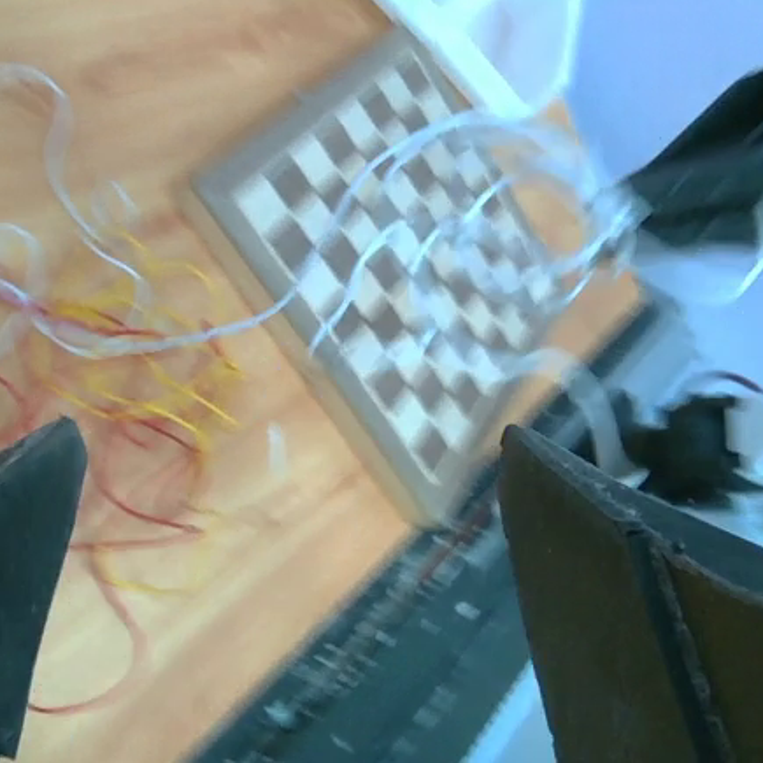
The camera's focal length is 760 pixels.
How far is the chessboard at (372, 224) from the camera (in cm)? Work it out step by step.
Actual size: about 28.4 cm
Endpoints: (291, 110), (506, 411)
Size in the image = sqrt((506 - 291)^2 + (411 - 110)^2) = 370 px
Depth = focal length * actual size / size in the image = 760 * 28.4 / 370 = 58.3 cm
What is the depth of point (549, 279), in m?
0.68
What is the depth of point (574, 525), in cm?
10.9
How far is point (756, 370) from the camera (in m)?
0.89
